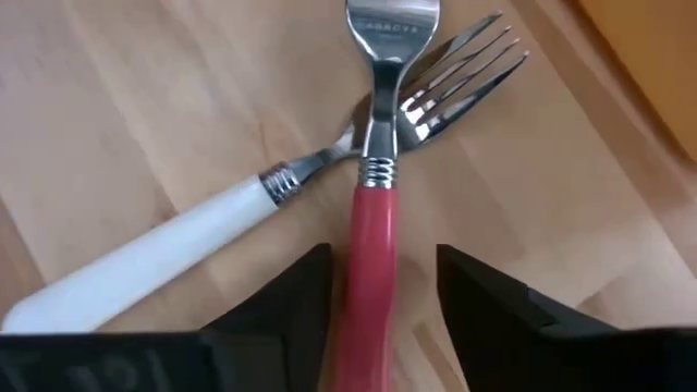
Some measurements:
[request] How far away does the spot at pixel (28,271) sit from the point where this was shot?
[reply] Around 10.5 cm.
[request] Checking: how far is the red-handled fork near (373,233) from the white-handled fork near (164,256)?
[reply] About 6.0 cm, straight-line.
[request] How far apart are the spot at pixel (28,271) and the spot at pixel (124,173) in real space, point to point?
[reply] Around 4.0 cm.
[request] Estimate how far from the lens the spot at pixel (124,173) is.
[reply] The camera is 11.0 cm from the spot at pixel (124,173).
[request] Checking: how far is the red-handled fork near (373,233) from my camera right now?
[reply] It's 9.5 cm away.
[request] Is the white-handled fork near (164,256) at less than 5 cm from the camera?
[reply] no
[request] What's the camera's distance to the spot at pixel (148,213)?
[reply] I'd estimate 10.9 cm.
